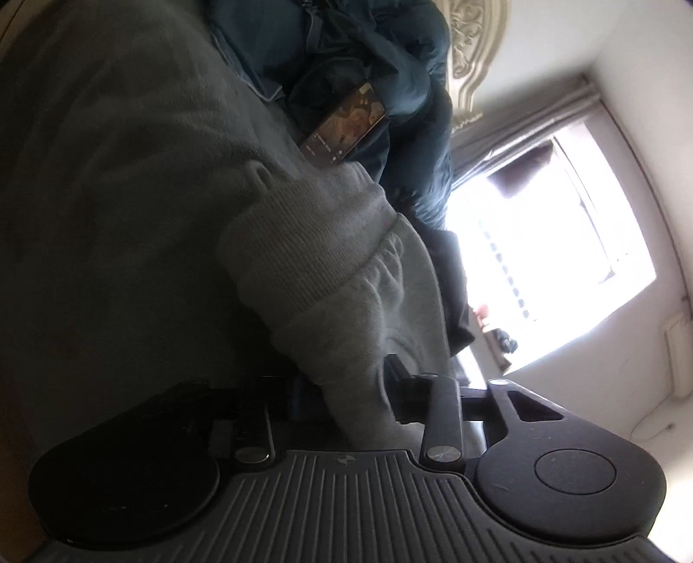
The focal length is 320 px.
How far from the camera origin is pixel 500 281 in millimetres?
2665

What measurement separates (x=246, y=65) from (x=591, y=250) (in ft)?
10.069

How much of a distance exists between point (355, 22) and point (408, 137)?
27.7cm

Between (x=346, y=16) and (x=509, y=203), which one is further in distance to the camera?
(x=509, y=203)

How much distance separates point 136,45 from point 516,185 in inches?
99.81

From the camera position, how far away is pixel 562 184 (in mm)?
2296

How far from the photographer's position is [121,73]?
139 mm

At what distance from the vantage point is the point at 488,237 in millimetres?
2599

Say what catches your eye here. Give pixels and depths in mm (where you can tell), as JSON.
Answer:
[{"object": "bed", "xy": [108, 173], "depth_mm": 127}, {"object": "quilt", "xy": [381, 56], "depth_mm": 403}, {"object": "light grey sweatshirt", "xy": [346, 277]}]

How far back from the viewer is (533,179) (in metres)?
2.150

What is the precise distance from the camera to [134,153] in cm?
13.6

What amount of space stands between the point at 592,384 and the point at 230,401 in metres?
2.866

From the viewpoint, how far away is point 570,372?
2052mm

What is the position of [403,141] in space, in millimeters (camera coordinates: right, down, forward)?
(117, -302, 628)

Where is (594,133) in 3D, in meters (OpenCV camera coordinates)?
(2.010, -1.248, 1.862)

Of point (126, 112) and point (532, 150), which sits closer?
point (126, 112)

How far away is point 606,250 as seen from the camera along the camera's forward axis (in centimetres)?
224.9

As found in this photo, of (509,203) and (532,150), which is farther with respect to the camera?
(509,203)
